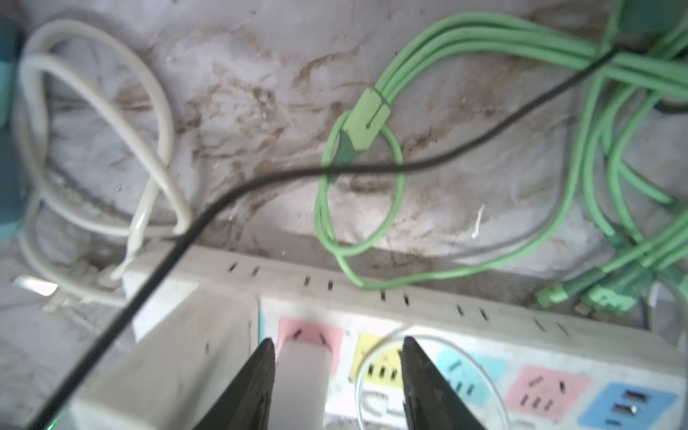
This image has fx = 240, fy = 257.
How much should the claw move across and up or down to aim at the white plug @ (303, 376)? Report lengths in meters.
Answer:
0.017 left; 0.026 down
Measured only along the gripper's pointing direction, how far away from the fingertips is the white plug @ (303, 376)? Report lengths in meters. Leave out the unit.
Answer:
0.006
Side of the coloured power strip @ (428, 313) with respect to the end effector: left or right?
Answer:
right
